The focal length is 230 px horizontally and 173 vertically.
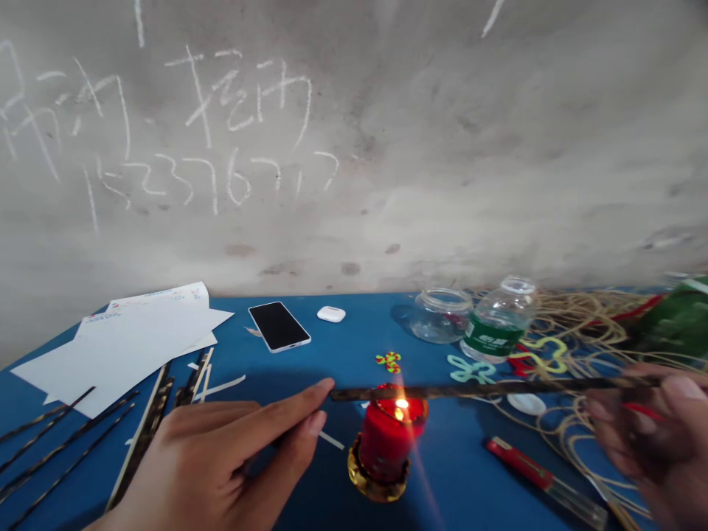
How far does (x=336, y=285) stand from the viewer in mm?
618

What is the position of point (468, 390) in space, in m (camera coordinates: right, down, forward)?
(0.074, 0.112, 0.178)

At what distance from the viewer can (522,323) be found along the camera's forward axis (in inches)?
15.06

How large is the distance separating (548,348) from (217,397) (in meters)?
0.531

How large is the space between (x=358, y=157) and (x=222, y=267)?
439 millimetres

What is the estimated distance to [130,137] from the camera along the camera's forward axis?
1.120 ft

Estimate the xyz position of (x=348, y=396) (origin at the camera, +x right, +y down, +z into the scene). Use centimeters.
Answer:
(-0.4, 11.6, 15.7)

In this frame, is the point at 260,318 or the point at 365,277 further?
the point at 365,277

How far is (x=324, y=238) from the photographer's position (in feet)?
1.773

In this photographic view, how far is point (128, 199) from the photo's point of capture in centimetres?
39.4

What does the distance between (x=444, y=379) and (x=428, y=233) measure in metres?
0.381

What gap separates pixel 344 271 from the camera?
23.61 inches

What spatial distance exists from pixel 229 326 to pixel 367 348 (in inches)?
10.55

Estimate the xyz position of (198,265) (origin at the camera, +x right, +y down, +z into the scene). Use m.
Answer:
(-0.386, 0.002, 0.505)

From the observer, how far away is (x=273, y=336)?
404 mm

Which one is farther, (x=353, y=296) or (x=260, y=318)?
(x=353, y=296)

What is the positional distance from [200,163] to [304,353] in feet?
1.664

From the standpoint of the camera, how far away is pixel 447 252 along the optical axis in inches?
24.63

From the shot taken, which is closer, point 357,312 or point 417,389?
point 417,389

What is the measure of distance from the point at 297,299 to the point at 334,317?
131 mm

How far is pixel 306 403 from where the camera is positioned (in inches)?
5.61
